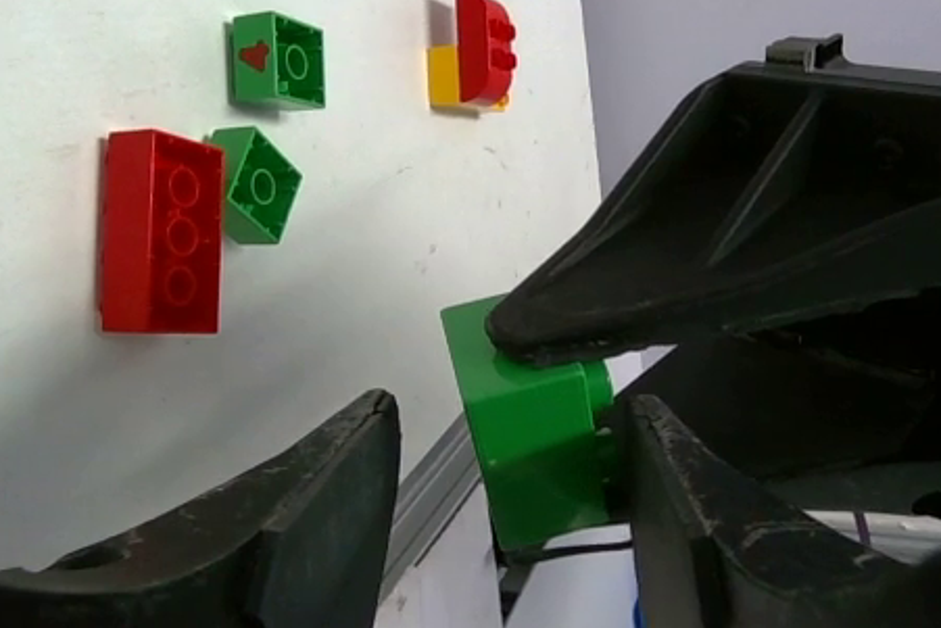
A person stands across from the camera looking straight at it. To that person, is the longer green lego at <543, 451> on the right or left side of the square green brick at <274, 49>? left
If the square green brick at <274, 49> were in the middle of the frame, which direction, left or right, would the camera turn to put the longer green lego at <543, 451> there instead? right
Calling sorted(objects, key=lambda o: o.y) on pixel coordinates with y pointing down, which is last, the square green brick at <274, 49> or the longer green lego at <543, 451>? the longer green lego
If the square green brick at <274, 49> were moved to exactly where the longer green lego at <543, 451> is, would it look bigger in the photo? yes
Does a band rising from the image's bottom edge touch the square green brick at <274, 49> before it touches the longer green lego at <543, 451>? no
